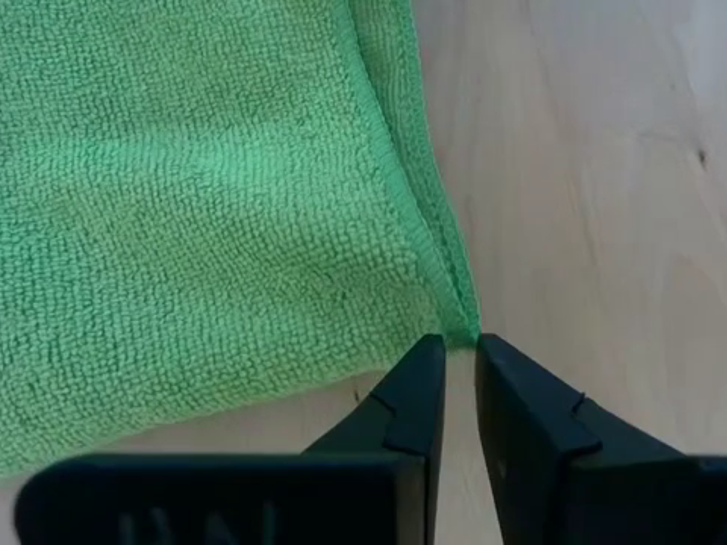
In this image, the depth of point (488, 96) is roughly 15.4 cm.
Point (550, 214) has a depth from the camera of 15.0 cm.
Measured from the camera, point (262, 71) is 15.1 cm away.
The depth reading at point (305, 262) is 13.9 cm.
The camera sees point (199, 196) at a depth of 14.3 cm.
